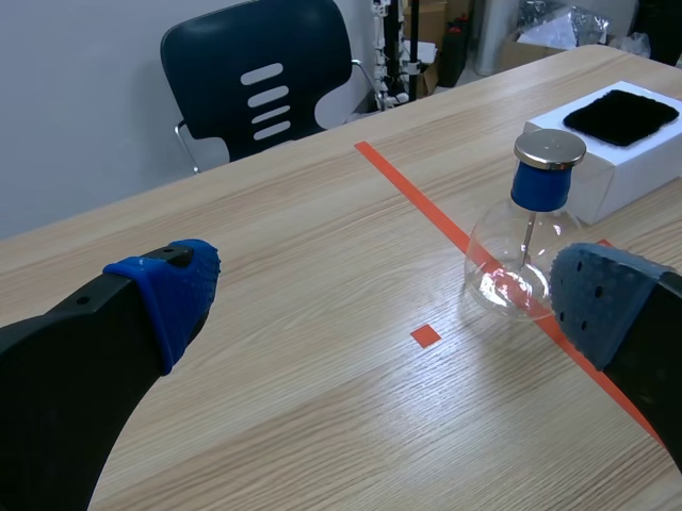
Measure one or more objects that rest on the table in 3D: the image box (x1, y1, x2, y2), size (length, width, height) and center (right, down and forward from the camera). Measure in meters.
1. glass jar: [465, 130, 586, 320], [0.074, 0.066, 0.154], [0.145, -0.011, 0.334] m

